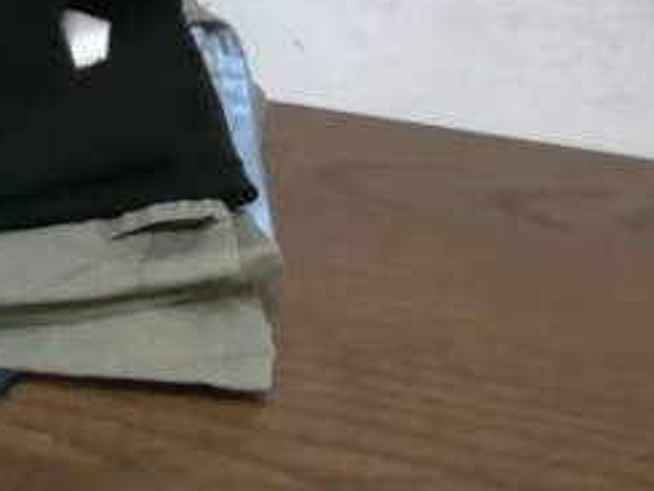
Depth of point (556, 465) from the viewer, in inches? 14.0 in
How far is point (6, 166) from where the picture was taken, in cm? 33.3 cm
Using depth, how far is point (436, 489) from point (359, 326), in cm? 9.9 cm
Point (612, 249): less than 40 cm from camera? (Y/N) N
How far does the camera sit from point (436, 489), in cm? 33.3 cm
